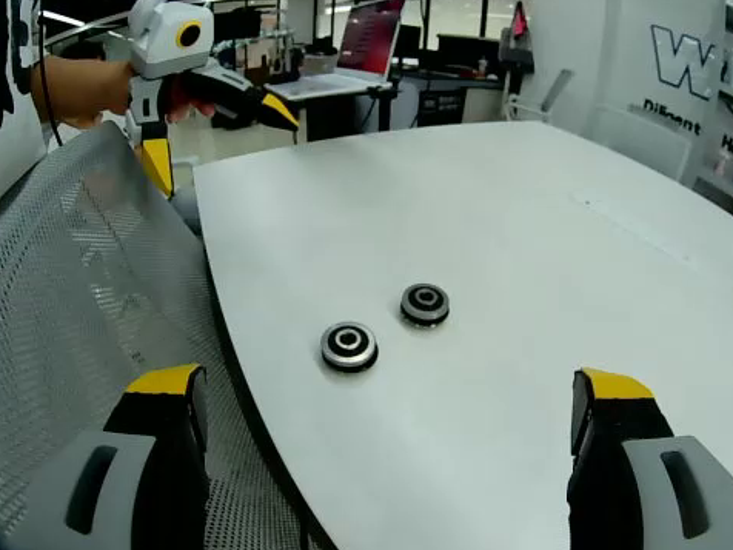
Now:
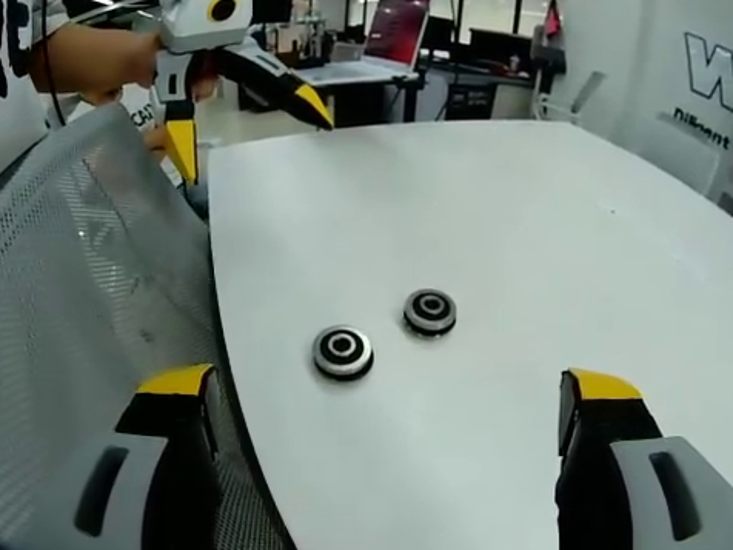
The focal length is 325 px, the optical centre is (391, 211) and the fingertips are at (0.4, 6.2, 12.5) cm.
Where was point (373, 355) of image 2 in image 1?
[377, 347]
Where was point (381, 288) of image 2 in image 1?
[373, 285]
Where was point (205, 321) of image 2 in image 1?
[200, 332]
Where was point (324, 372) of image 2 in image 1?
[332, 365]
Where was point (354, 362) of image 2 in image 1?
[360, 354]
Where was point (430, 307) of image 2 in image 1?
[425, 299]
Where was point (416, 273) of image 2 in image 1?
[407, 270]
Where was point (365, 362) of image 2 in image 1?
[371, 354]
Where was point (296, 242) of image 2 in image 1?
[290, 249]
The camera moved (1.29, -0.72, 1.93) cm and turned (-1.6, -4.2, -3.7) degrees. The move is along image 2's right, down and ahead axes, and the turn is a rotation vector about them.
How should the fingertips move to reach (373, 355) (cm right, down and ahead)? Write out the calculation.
Same point in image 1: (377, 347)
Lens distortion: small
Without the rotation = (377, 347) rotated by (1.6, 4.2, 3.7) degrees = (392, 336)
Disparity in x = 392 - 373 = 19 px
Pixels from centre = 392 - 391 = 1 px
Depth = (focal length * move right - pixels from centre * move ahead) / disparity = (325 * 1.29 - 1 * 1.93) / 19 = (419.25 - 1.93) / 19 = 417.32 / 19 = 22.0 cm
Right of the camera ≈ -1.3 cm
Down from the camera ≈ 10.4 cm
From the fingertips = (right, down, depth) - fingertips = (-1.3, 10.4, 22.0) - (0.4, 6.2, 12.5) = (-1.7, 4.2, 9.5) cm
Between the fingers? no
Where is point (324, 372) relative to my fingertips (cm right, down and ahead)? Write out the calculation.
Same point in image 1: (332, 365)
Lens distortion: large, but it mostly cancels out here
Without the rotation = (332, 365) rotated by (1.6, 4.2, 3.7) degrees = (348, 349)
Disparity in x = 348 - 324 = 24 px
Pixels from centre = 348 - 391 = -43 px
Depth = (focal length * move right - pixels from centre * move ahead) / disparity = (325 * 1.29 - (-43) * 1.93) / 24 = (419.25 - (-82.99)) / 24 = 502.24 / 24 = 20.9 cm
Right of the camera ≈ -4.8 cm
Down from the camera ≈ 11.5 cm
From the fingertips = (right, down, depth) - fingertips = (-4.8, 11.5, 20.9) - (0.4, 6.2, 12.5) = (-5.2, 5.3, 8.4) cm
Between the fingers? no
